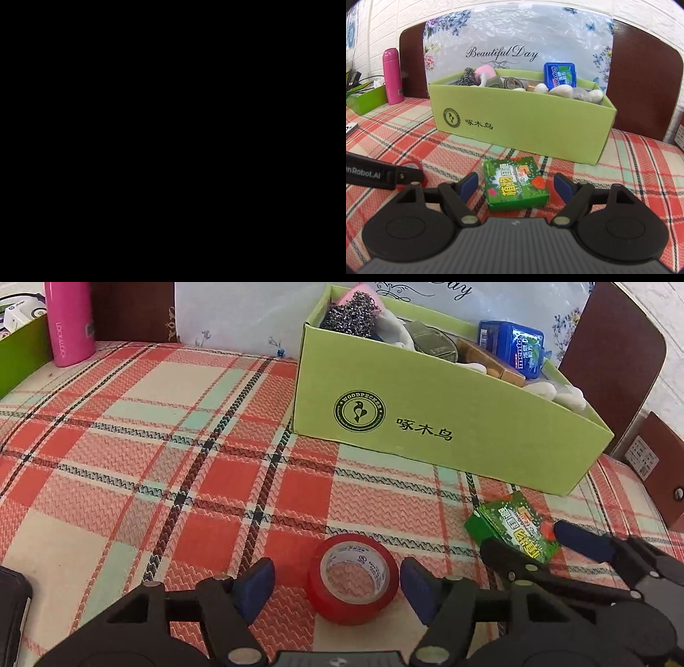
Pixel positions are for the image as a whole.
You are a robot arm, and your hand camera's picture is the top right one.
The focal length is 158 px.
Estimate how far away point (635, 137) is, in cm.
26.1
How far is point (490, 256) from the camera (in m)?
0.038
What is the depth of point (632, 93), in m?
0.258
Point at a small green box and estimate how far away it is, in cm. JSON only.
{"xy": [515, 185], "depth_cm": 14.9}
